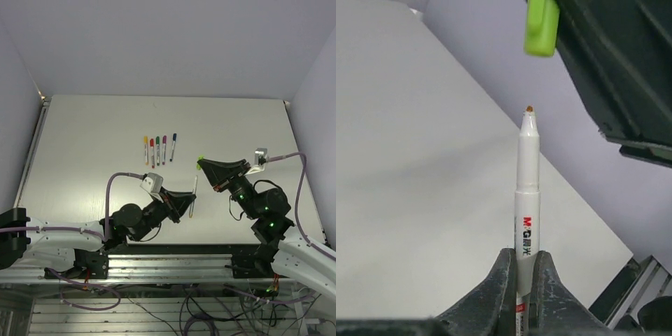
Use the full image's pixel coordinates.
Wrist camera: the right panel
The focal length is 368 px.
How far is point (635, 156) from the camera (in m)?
0.186
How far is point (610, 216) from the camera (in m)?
0.706
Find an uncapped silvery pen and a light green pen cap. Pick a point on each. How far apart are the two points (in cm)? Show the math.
Uncapped silvery pen: pixel (526, 201), depth ≈ 13.5 cm
Light green pen cap: pixel (541, 24), depth ≈ 12.5 cm
Gap across the image ≈ 6.1 cm
Depth gap = 13.5 - 12.5 = 1.0 cm
Total distance = √(gap across the image² + depth gap²) = √(6.1² + 1.0²) = 6.2 cm
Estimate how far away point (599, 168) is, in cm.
68.9
